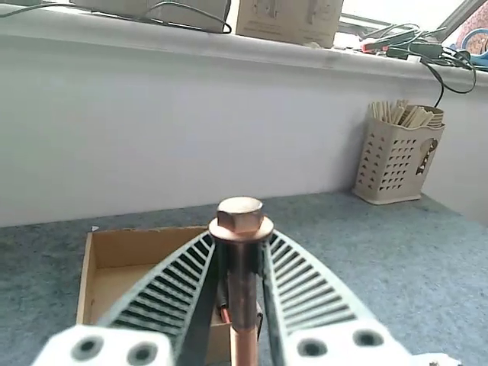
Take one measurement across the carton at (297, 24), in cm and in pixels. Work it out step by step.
Real size: about 15.0 cm
Edge pixels: (236, 24), (338, 24)
Size in pixels = 338 - 236 = 102 px
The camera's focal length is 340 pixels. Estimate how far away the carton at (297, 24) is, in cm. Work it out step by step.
Distance = focal length * real size / size in pixels = 340 * 15.0 / 102 = 50.0 cm
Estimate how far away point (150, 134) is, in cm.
47.4
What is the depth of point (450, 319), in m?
0.401
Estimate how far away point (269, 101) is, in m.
0.532
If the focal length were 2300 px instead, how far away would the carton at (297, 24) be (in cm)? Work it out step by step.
Distance = focal length * real size / size in pixels = 2300 * 15.0 / 102 = 338.2 cm
